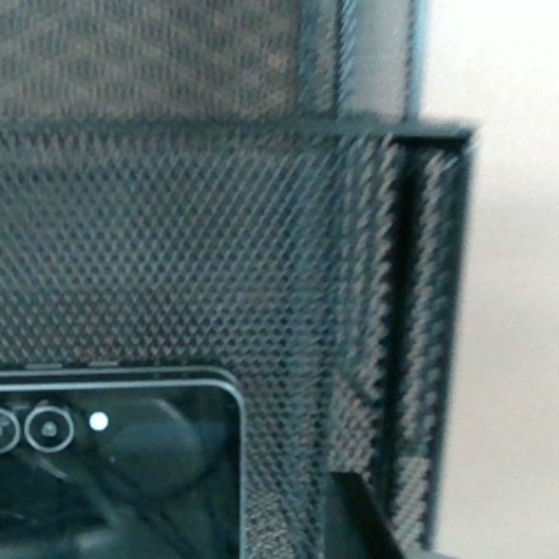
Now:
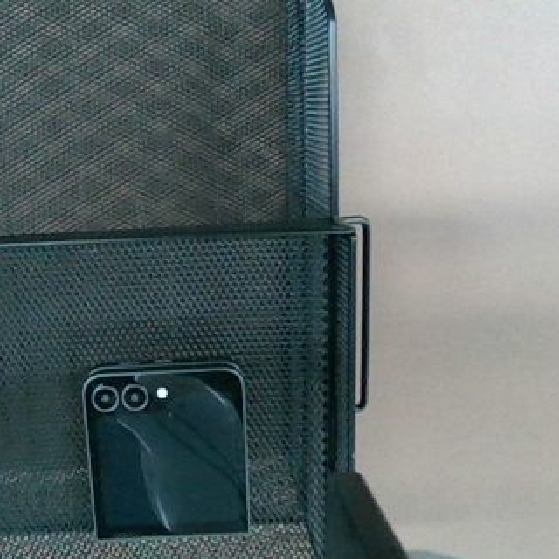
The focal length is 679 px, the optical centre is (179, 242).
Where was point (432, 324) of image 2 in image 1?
[481, 310]
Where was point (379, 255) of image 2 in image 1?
hidden
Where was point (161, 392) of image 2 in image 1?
[97, 420]
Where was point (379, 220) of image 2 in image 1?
hidden
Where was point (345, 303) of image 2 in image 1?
[425, 271]
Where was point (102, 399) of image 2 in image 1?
out of view
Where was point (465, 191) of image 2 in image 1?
[542, 125]
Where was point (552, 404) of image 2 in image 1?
out of view
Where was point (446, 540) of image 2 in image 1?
out of view
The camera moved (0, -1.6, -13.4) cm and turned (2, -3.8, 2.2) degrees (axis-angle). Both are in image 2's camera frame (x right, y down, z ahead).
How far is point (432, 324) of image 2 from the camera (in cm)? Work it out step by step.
Same point in image 1: (481, 310)
Lens distortion: small
Corrected for the turn = (481, 310) rotated by (-2, 3.8, -2.2) degrees = (541, 324)
Parallax in x = 541 - 432 = 109 px
Pixels from centre = 541 - 179 = 362 px
Depth = (focal length * move right - pixels from centre * move ahead) / parallax = (679 * 0 - 362 * (-13.4)) / 109 = (0 - (-4850.8)) / 109 = 4850.8 / 109 = 44.5 cm
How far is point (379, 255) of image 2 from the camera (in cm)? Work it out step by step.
Same point in image 1: hidden, so can't triangulate
Depth by eye: about 43.1 cm
